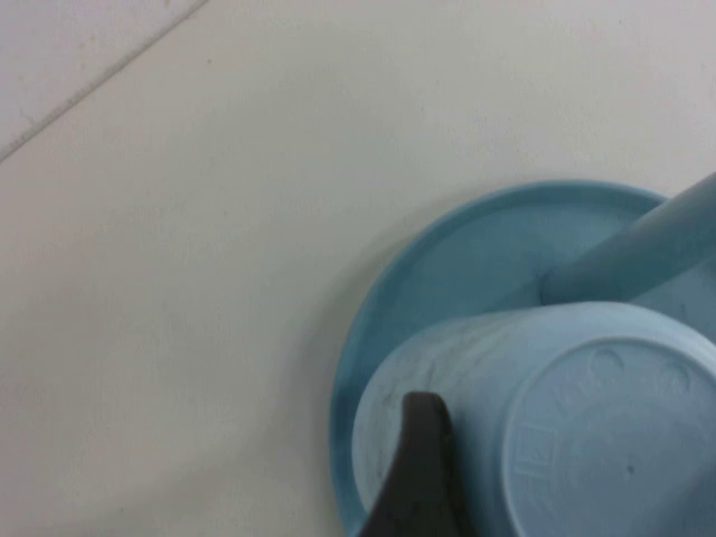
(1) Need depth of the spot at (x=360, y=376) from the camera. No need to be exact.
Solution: 11 inches
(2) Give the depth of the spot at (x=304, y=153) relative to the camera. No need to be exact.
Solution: 12 inches
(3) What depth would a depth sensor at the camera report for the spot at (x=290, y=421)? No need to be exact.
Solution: 11 inches
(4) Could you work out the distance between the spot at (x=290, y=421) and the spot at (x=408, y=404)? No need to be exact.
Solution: 7 inches
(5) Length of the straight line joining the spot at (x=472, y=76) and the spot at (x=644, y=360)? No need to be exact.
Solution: 9 inches
